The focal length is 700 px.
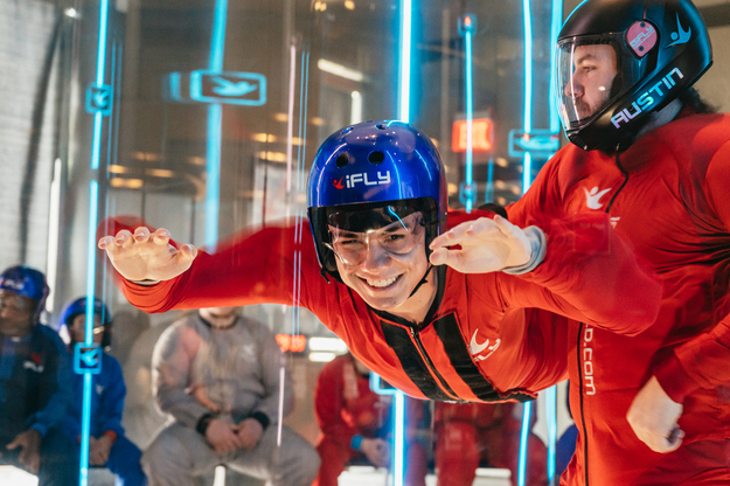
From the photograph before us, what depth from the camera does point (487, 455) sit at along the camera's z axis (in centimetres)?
268

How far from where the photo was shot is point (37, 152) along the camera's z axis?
2587 mm

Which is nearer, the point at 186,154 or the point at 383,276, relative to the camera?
the point at 383,276

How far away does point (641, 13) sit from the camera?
133 centimetres

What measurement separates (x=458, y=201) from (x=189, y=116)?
3.36 ft

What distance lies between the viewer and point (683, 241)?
1.32 meters

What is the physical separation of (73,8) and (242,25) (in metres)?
0.64

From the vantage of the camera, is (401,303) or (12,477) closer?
(401,303)

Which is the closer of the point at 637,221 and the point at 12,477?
the point at 637,221

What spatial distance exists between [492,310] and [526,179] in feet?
2.33

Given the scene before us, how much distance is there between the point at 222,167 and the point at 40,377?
1.01 metres

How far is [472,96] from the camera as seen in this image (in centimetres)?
237

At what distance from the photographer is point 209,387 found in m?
2.53

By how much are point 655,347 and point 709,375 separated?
0.12 meters

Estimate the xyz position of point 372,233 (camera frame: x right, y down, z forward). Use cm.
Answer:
(1, -2, 134)

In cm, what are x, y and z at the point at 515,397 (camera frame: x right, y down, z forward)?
(36, 37, 168)

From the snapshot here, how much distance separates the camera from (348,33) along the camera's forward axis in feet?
7.83

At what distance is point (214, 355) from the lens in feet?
8.33

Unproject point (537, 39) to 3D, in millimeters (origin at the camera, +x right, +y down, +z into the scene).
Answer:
(553, -652, 2239)

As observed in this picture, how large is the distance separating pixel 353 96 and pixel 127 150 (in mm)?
838

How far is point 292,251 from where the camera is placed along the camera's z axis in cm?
162
